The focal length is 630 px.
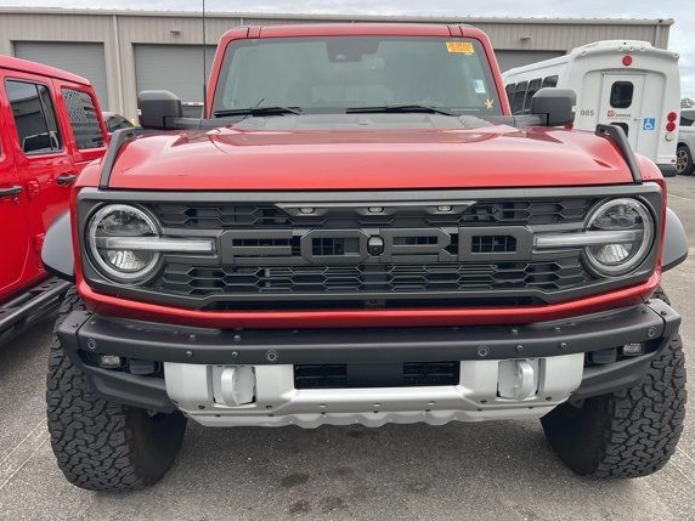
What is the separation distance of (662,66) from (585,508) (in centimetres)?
1050

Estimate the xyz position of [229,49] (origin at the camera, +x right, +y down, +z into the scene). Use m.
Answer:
(-0.68, -1.22, 3.63)

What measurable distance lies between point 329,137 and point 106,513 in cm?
168

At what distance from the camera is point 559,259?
6.50 feet

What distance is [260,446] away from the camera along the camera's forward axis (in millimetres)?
2956

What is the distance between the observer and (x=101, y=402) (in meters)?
2.33

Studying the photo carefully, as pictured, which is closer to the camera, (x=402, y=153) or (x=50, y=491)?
(x=402, y=153)

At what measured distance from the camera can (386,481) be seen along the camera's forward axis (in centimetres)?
268

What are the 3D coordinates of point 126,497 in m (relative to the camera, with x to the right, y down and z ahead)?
(-0.89, 0.96, 2.57)

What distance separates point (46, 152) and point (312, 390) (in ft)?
10.6

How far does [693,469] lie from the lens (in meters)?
2.74

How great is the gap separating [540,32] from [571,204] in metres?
22.1

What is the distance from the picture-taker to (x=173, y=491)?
103 inches

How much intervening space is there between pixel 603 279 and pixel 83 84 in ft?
15.4

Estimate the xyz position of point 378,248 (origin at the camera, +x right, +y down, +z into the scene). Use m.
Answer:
(0.09, -0.04, 1.92)

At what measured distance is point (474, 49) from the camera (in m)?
3.62

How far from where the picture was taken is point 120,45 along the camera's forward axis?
2046cm

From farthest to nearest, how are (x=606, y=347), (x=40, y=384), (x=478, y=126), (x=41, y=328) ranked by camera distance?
(x=41, y=328)
(x=40, y=384)
(x=478, y=126)
(x=606, y=347)

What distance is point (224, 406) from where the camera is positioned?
2020mm

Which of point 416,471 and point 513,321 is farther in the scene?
point 416,471

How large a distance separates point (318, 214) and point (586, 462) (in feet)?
5.18

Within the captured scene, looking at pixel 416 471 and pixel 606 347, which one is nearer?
pixel 606 347

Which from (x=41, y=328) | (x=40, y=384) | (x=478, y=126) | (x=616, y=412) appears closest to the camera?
(x=616, y=412)
